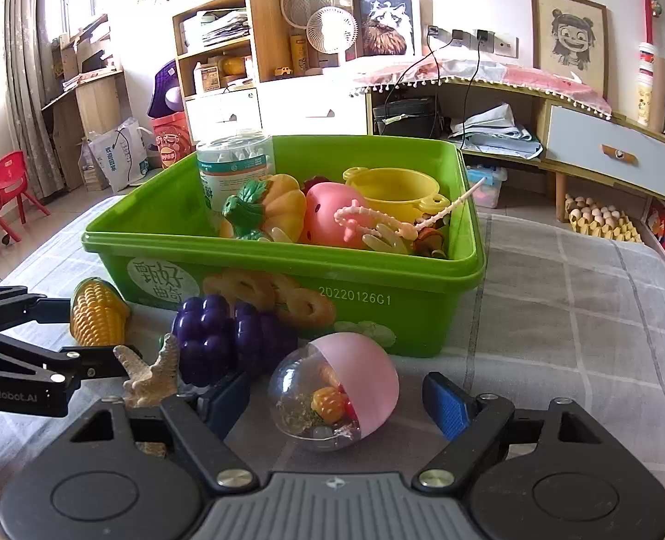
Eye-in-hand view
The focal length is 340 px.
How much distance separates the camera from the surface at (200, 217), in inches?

around 12.9 inches

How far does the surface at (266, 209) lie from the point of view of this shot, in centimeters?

around 23.7 centimeters

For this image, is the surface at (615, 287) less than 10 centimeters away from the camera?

no

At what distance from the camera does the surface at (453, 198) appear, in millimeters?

around 256 millimeters

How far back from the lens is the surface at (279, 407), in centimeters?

around 13.4 centimeters

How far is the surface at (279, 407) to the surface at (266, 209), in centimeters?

around 14.5 centimeters

